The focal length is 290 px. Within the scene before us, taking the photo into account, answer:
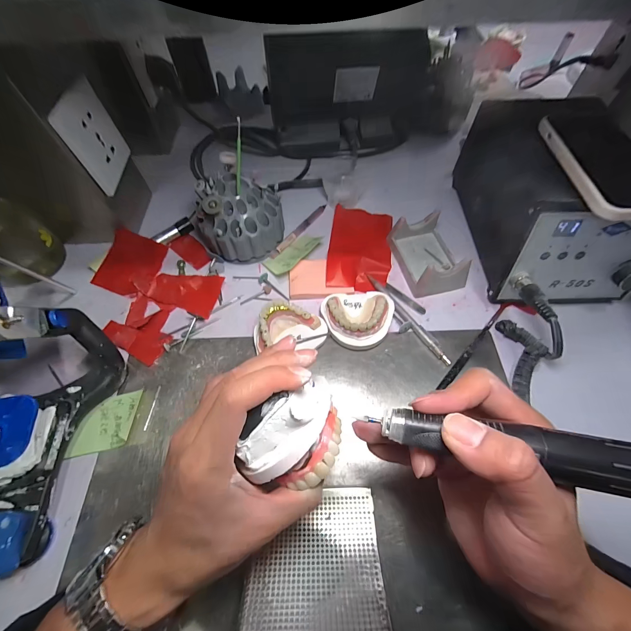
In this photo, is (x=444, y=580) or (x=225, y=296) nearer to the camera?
(x=444, y=580)

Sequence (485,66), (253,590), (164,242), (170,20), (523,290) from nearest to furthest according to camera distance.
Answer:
1. (253,590)
2. (523,290)
3. (164,242)
4. (170,20)
5. (485,66)

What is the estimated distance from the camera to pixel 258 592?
19.7cm

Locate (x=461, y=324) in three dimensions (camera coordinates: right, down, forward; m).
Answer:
(0.166, 0.011, 0.331)

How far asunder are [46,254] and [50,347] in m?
0.135

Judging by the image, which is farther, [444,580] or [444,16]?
[444,16]

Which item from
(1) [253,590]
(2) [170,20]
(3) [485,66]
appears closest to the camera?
(1) [253,590]

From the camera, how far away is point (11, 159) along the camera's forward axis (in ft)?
1.089

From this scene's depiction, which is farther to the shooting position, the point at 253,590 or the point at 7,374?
the point at 7,374

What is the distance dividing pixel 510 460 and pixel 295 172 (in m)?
0.469

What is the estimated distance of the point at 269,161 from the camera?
50.4cm

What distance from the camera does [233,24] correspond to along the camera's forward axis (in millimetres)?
539

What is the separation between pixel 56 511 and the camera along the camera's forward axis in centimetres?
24.7

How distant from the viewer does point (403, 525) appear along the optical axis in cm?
23.4

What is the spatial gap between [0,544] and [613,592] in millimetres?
382

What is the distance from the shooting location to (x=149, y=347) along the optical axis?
0.324 m

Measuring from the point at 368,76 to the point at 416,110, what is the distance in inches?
4.53

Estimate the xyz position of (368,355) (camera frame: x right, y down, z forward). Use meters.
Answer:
(0.057, 0.043, 0.312)

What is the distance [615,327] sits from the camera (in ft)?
1.045

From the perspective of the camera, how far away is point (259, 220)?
13.61 inches

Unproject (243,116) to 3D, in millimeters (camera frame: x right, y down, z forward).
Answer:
(-134, -368, 557)

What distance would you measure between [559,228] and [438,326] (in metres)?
0.141
